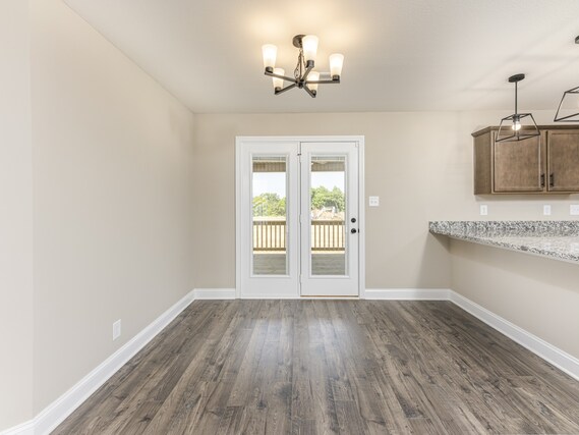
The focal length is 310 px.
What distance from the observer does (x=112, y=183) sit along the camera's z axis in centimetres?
235

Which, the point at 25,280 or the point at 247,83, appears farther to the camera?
the point at 247,83

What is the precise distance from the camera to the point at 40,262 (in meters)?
1.70

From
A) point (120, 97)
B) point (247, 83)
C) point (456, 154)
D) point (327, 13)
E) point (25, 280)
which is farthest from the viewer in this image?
point (456, 154)

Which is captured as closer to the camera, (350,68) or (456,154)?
(350,68)

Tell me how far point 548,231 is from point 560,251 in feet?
7.17

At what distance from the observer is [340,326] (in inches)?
121

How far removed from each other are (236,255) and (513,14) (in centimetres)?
348

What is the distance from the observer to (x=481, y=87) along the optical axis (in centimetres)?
303

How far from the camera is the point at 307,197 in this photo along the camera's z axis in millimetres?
3992

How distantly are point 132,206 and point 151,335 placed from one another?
1.21 m

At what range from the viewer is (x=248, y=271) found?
406 centimetres

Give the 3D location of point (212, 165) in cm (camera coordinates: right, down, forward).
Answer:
(-100, -67, 403)

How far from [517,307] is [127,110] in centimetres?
373

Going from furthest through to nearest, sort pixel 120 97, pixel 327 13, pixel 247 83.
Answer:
pixel 247 83 → pixel 120 97 → pixel 327 13

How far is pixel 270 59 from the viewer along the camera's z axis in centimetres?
203

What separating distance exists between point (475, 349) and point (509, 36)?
2.41 metres

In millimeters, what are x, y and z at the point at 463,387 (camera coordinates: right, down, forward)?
(1158, 1131, 2007)

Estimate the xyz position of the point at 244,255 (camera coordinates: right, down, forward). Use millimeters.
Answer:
(-581, 492, 4039)

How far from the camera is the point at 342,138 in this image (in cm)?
393

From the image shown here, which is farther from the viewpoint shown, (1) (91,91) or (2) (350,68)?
(2) (350,68)

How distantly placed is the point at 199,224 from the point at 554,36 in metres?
3.83

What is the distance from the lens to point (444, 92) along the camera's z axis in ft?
10.4
